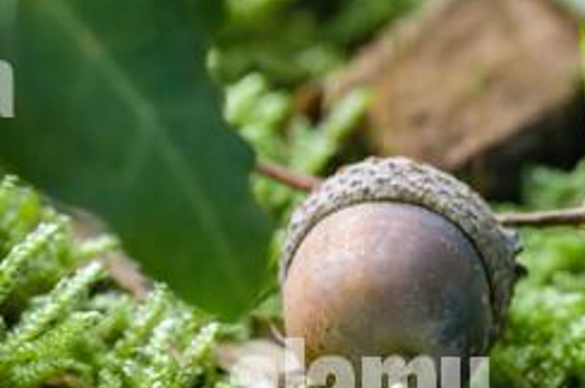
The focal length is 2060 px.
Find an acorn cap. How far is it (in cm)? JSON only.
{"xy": [425, 197], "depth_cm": 15.5}
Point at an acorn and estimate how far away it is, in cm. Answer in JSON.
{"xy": [396, 267], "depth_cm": 15.0}
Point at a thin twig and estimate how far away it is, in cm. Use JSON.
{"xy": [502, 219], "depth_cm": 16.5}
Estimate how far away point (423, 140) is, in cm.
19.7
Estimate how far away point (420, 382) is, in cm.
15.2
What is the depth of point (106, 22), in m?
0.13
